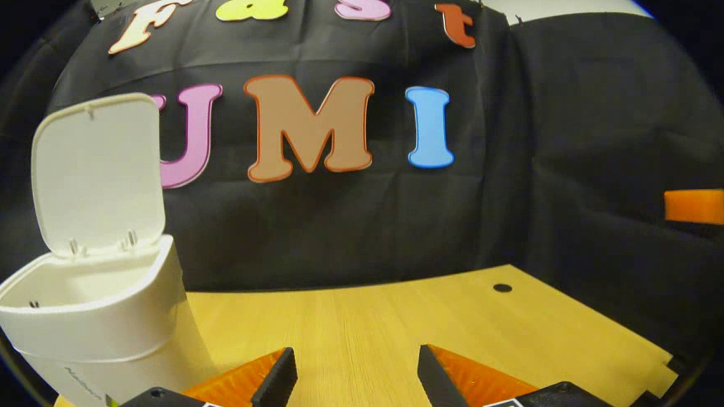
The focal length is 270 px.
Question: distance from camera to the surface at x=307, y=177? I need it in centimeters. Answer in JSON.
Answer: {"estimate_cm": 64.7}

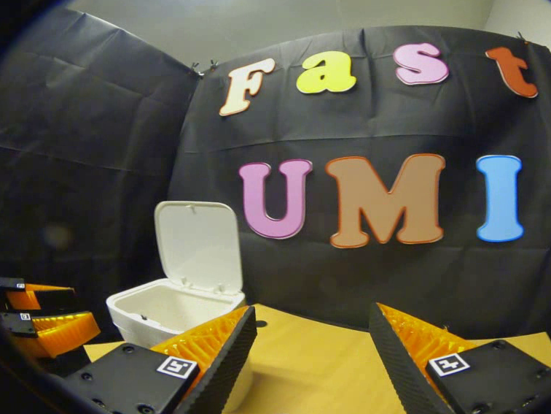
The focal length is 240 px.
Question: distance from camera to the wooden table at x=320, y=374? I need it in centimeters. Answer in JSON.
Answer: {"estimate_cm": 43.9}

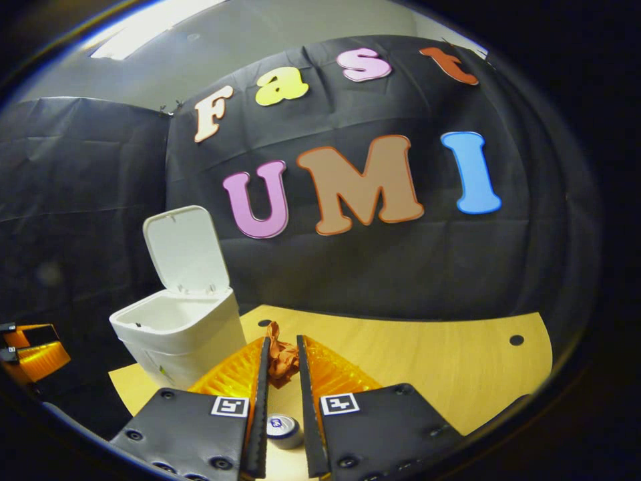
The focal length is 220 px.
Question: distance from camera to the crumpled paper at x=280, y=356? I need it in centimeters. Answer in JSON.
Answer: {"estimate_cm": 11.7}

